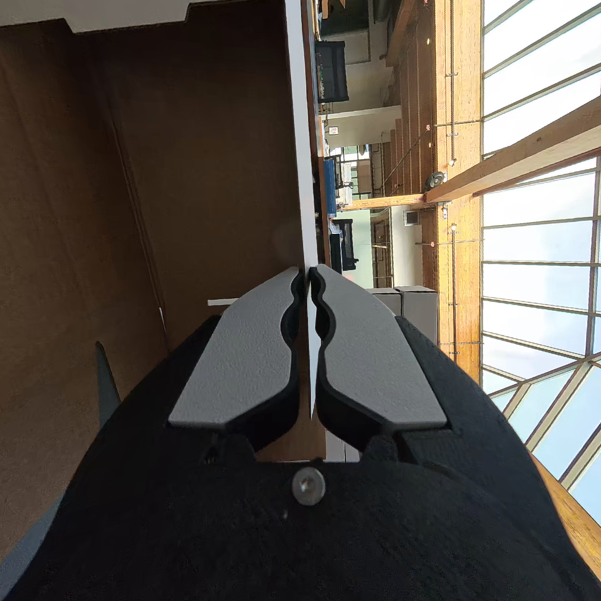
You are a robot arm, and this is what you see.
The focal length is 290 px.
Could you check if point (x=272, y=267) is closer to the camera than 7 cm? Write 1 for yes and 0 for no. 0
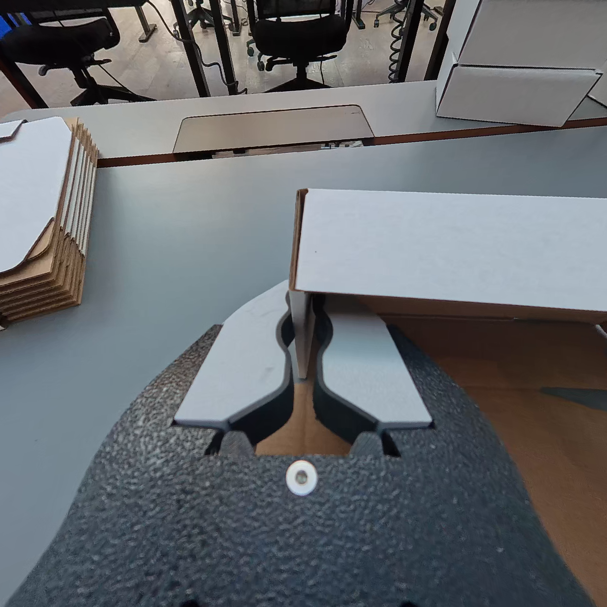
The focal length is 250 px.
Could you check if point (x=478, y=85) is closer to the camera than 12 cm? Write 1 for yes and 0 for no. 0
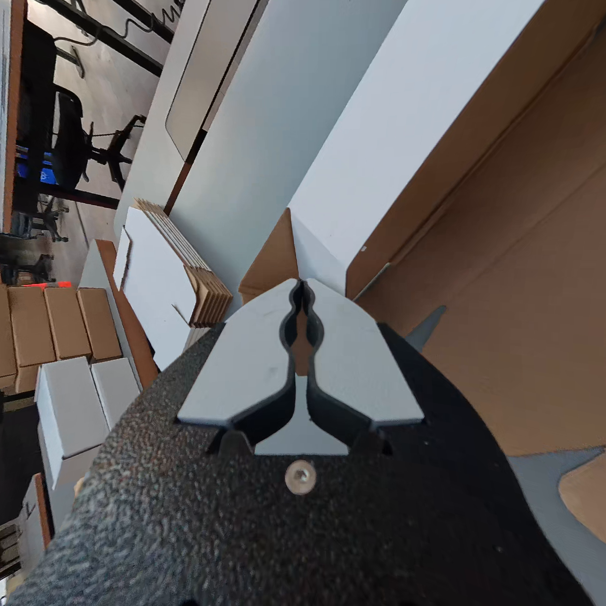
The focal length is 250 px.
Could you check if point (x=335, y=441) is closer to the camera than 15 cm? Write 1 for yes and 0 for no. 0
